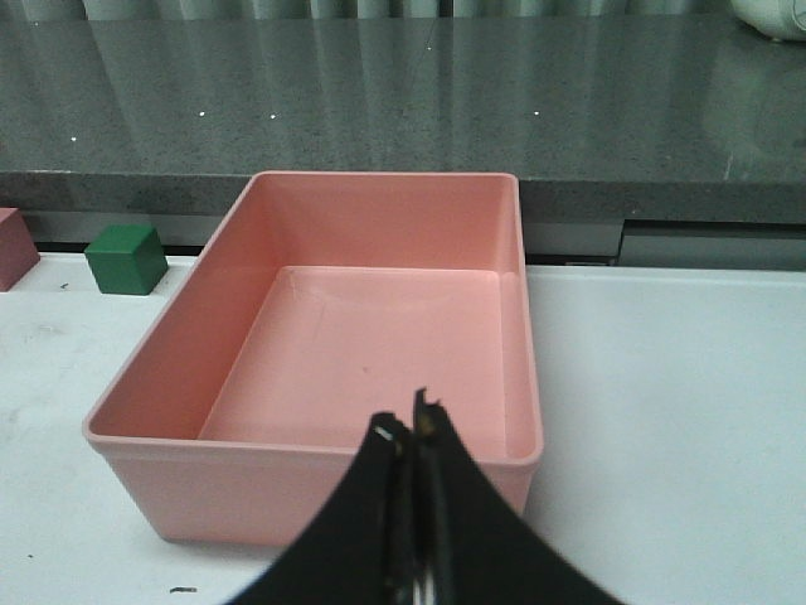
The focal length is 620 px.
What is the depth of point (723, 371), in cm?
48.5
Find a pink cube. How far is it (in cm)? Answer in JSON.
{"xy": [20, 259], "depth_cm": 62.9}
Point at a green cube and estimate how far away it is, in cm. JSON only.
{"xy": [127, 261], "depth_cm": 57.4}
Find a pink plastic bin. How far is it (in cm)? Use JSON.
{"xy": [343, 293], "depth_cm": 58.0}
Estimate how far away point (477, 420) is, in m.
0.450
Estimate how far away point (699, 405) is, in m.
0.459
